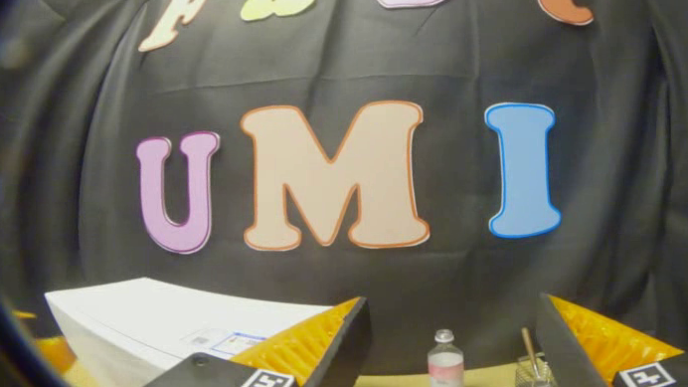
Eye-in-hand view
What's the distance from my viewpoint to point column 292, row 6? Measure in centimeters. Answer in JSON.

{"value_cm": 69.5}

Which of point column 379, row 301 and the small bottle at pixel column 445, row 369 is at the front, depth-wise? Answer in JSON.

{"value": "small bottle at pixel column 445, row 369"}

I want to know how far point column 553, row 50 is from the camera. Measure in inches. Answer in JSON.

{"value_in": 22.4}

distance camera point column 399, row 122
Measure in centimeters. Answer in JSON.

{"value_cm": 60.5}

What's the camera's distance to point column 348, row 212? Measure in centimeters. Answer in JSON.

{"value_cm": 61.4}

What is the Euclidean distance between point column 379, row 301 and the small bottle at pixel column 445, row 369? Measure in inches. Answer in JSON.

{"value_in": 8.2}

